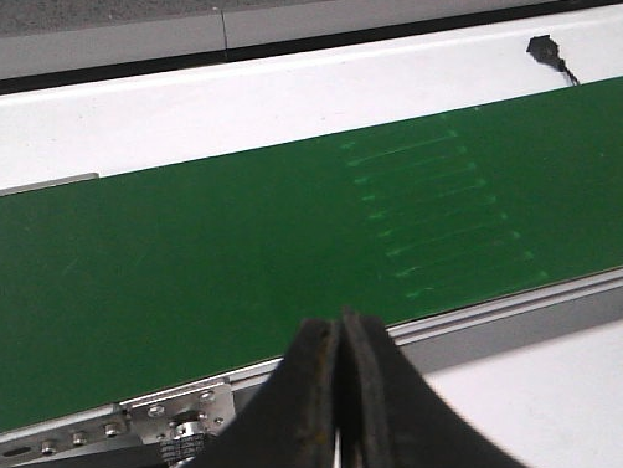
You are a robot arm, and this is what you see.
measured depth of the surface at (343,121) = 51.4cm.
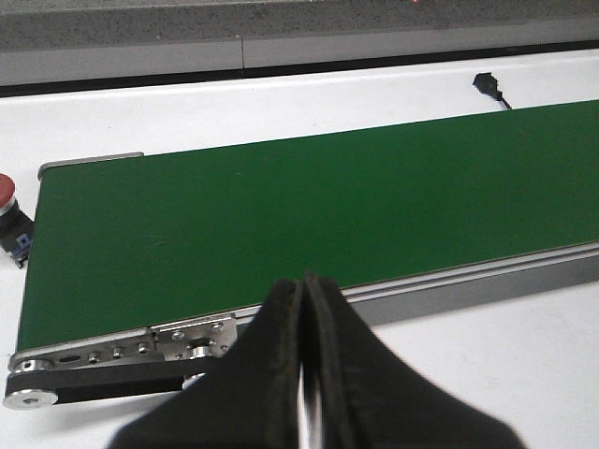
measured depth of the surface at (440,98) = 55.0cm.
